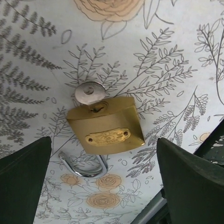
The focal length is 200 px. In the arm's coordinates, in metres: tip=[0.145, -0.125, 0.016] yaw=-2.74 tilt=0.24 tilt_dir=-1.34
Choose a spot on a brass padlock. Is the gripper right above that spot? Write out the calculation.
Brass padlock: at (106, 133)
Spot straight below the gripper: (103, 139)
Gap right in the picture ≈ 0.001 m
Gap up in the picture ≈ 0.012 m
Picture right, in the arm's axes = (cos(yaw), sin(yaw)) = (cos(-2.74), sin(-2.74)) = (-0.920, -0.391)
Picture up, in the arm's axes = (-sin(yaw), cos(yaw)) = (0.391, -0.920)
Move = gap right * picture right + gap up * picture up = 0.001 * (-0.920, -0.391) + 0.012 * (0.391, -0.920) = (0.004, -0.011) m
Goal = tip + move = (0.145, -0.125) + (0.004, -0.011) = (0.149, -0.136) m
Length of the move = sqrt(0.004^2 + (-0.011)^2) = 0.012 m
Lined up (within 0.02 m)? 0.012 < 0.02, so yes
